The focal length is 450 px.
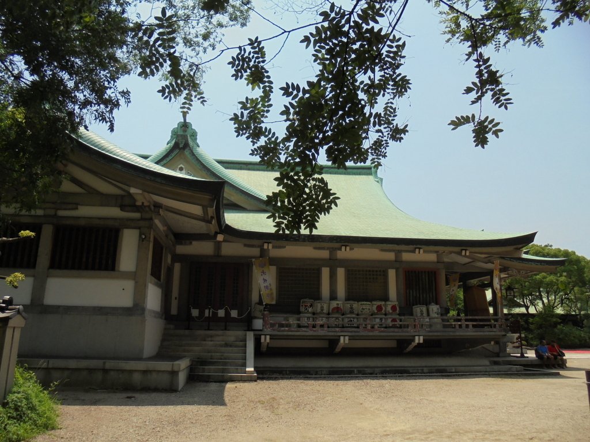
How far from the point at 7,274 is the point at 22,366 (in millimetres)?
2881

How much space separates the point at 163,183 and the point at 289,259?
6.67 metres

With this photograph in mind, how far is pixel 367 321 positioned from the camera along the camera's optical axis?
14.3 m

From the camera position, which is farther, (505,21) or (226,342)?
(226,342)

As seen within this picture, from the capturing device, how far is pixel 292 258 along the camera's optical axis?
50.9ft

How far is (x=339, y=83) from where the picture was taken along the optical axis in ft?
14.0

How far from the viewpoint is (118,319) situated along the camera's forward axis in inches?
401

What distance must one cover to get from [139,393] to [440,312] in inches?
419

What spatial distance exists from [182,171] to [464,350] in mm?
12053

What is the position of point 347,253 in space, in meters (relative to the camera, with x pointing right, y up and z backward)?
(1.85, -1.14, -15.90)

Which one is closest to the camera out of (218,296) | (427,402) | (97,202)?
(427,402)

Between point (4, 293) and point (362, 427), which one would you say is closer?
point (362, 427)

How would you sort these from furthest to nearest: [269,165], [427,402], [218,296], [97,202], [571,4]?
[218,296]
[97,202]
[427,402]
[269,165]
[571,4]

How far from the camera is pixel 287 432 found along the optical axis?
6.63 metres

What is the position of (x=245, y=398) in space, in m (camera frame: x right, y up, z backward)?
(-0.98, -3.51, -8.95)

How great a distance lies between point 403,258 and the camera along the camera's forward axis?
16.3 m

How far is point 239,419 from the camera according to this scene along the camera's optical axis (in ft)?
23.9

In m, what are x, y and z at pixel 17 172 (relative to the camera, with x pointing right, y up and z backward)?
(-3.87, 0.67, -6.32)

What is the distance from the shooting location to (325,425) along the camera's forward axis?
7.07 meters

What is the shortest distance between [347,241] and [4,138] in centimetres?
972

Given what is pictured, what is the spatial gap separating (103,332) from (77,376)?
1244mm

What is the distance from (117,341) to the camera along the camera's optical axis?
10.1m

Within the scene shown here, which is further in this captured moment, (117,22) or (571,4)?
(117,22)
